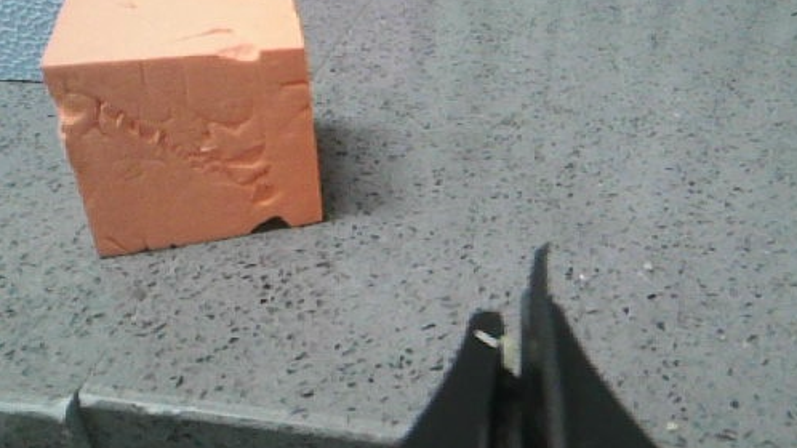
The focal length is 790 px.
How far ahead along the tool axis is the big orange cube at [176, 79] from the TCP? 10.1 centimeters
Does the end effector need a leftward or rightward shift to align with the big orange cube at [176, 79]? Left
